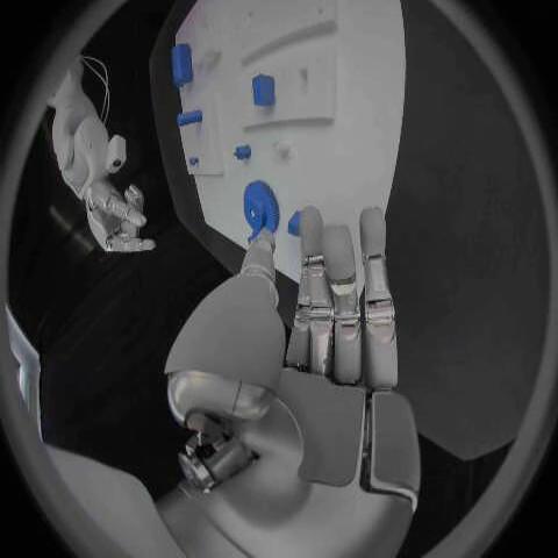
**Kindly provide the distance between the spot at pixel (x=264, y=172) and the spot at pixel (x=161, y=405). Report lengths in cm.**
70.4

**Kindly provide the distance between the spot at pixel (x=402, y=149) and the spot at pixel (x=409, y=172). Report lengths in cm.**
1.7

**Kindly provide the distance between the spot at pixel (x=292, y=184) and the spot at pixel (x=264, y=183). Report lengths in cm.**
3.9

**Could you estimate how far the spot at pixel (x=409, y=172) is from the camera? Report lengths in cm.**
9.8

**If I'm looking through this camera, how far away is the spot at pixel (x=164, y=226)? Report lengths in cm.**
107.4

**Is the spot at pixel (x=161, y=405) located more distant from the camera compared to the spot at pixel (x=402, y=149)? Reply YES or NO.**
YES.

**Where along the depth axis is the spot at pixel (x=264, y=172), counting from the camera? Report lengths in cm.**
19.5

